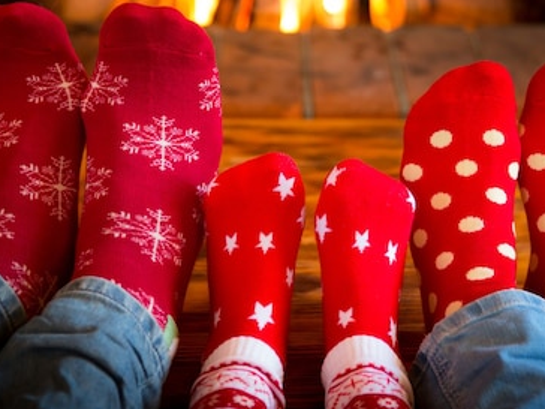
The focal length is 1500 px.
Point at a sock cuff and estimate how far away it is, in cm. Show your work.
Location: (367, 367)
Edge pixels: (325, 357), (409, 381)
Size in the image = √((409 − 325)² + (381 − 357)²) = 87 px
True size ≈ 6.5 cm
Distance = focal length × true size / size in the image = 1500 × 6.5 / 87 = 112.1 cm
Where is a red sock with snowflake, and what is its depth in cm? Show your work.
Location: (148, 153)
Edge pixels: (154, 318), (157, 9)
Size in the image = √((157 − 154)² + (318 − 9)²) = 309 px
True size ≈ 26.0 cm
Distance = focal length × true size / size in the image = 1500 × 26.0 / 309 = 126.2 cm
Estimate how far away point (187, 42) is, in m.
1.333
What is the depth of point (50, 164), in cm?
126.7
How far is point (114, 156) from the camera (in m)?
1.252
